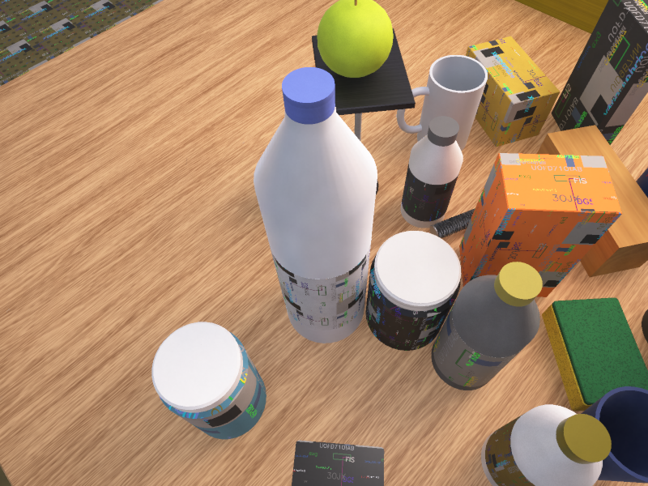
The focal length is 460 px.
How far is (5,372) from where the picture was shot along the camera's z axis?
497mm

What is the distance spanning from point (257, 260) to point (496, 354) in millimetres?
297

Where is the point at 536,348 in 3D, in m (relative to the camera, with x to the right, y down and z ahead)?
(0.227, 0.113, 0.490)

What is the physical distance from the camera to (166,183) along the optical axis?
62.6 cm

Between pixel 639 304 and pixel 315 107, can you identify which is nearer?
pixel 315 107

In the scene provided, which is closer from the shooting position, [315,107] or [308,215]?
[315,107]

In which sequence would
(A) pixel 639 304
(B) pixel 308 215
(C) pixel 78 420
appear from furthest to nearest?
1. (A) pixel 639 304
2. (C) pixel 78 420
3. (B) pixel 308 215

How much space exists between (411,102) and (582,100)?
1.026 ft

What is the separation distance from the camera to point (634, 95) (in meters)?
0.532

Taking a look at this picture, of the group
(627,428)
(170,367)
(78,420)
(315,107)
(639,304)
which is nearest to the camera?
(315,107)

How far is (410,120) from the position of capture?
673mm

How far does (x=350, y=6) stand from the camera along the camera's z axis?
39.3 cm

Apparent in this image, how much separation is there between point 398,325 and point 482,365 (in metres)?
0.081

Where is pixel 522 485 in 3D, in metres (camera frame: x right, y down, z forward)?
(0.158, 0.193, 0.364)

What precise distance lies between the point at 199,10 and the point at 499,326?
779 mm

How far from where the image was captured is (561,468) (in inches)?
12.56

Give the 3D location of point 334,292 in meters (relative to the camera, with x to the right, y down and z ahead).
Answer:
(0.009, 0.042, 0.393)

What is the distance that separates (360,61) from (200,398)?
31.0 cm

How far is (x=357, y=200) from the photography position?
0.304m

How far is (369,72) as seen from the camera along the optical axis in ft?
1.378

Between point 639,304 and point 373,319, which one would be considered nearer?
point 373,319

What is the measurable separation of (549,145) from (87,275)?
58.5cm

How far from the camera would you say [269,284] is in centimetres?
54.1
